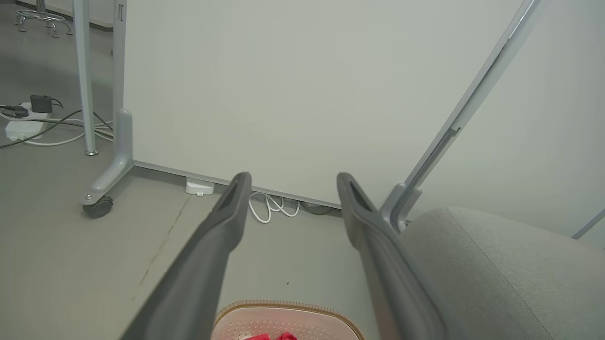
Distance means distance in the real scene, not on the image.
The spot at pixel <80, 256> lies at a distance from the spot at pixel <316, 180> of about 67.7 cm.
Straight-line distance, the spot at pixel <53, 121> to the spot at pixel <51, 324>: 80.2 cm.
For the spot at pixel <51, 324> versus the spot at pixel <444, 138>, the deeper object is the spot at pixel <444, 138>.
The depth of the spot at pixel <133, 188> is 73.5 cm.
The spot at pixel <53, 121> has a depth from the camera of 83.6 cm.
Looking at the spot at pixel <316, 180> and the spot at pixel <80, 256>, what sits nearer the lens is the spot at pixel <80, 256>.
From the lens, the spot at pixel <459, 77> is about 68.7 cm away.
